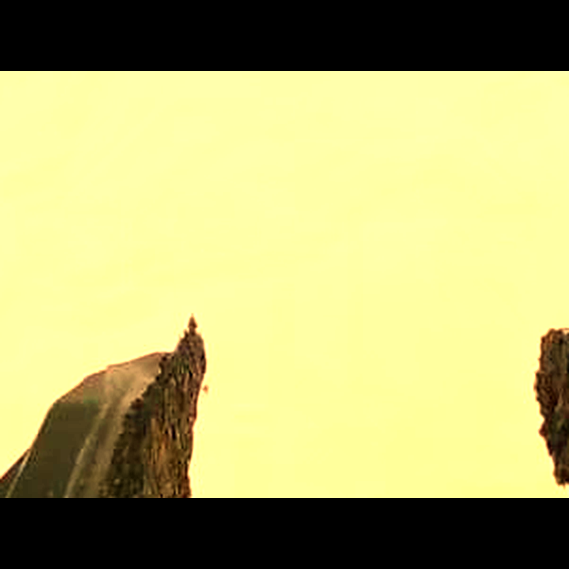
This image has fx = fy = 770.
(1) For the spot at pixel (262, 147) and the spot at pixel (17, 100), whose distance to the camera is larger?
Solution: the spot at pixel (17, 100)
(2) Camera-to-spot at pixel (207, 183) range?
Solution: 0.350 metres
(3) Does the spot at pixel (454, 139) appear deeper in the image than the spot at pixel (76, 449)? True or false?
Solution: true
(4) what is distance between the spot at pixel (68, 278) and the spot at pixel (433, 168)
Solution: 0.159 metres
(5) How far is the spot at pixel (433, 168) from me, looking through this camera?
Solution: 0.322 metres
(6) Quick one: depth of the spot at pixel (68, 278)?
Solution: 0.322 metres
